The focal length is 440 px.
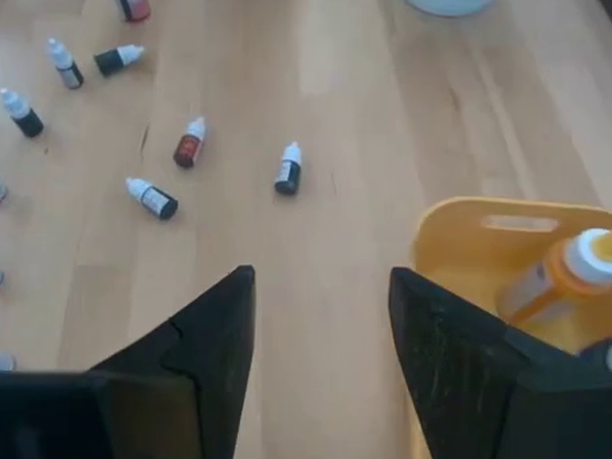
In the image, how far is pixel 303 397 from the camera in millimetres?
288

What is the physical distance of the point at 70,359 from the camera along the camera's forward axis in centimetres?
29.3

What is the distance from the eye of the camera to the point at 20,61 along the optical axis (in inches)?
16.86

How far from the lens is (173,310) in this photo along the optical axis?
31.2cm

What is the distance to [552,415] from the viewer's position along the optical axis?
0.179 feet

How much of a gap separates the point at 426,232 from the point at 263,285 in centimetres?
12.3

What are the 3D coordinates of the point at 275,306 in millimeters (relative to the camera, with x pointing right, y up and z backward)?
(-22, -56, -316)

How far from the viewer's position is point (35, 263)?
1.066 ft

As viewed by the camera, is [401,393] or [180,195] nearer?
[401,393]

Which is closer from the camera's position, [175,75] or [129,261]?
[129,261]

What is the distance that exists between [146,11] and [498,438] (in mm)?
516

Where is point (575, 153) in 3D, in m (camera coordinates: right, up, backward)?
(0.233, 0.066, -0.388)

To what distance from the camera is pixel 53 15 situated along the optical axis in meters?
0.461

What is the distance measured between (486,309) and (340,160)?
0.165 m

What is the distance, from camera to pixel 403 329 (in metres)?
0.099

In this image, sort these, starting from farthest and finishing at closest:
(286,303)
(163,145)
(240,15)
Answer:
1. (240,15)
2. (163,145)
3. (286,303)

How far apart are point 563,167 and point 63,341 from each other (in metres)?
0.421

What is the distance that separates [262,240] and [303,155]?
9.0 cm

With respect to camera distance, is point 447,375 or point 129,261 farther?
point 129,261

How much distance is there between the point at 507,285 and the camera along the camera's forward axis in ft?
1.016

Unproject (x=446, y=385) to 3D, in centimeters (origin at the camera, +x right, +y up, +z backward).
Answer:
(2.5, -2.8, -8.0)

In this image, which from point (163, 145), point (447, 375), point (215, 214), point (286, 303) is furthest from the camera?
point (163, 145)

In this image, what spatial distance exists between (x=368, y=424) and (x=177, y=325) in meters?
0.243
